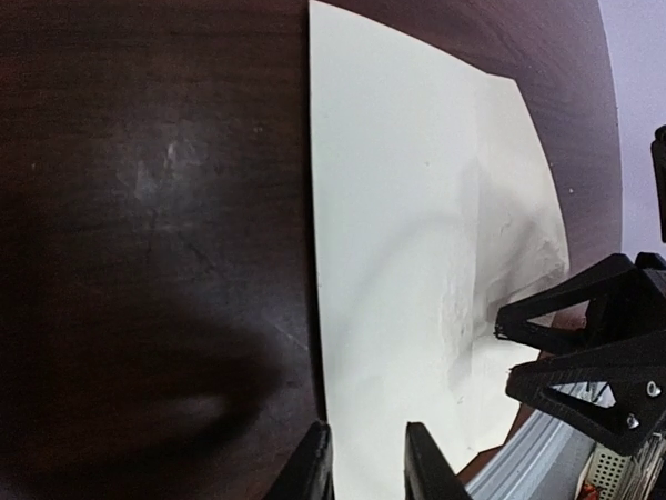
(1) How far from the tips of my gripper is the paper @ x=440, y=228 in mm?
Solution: 90
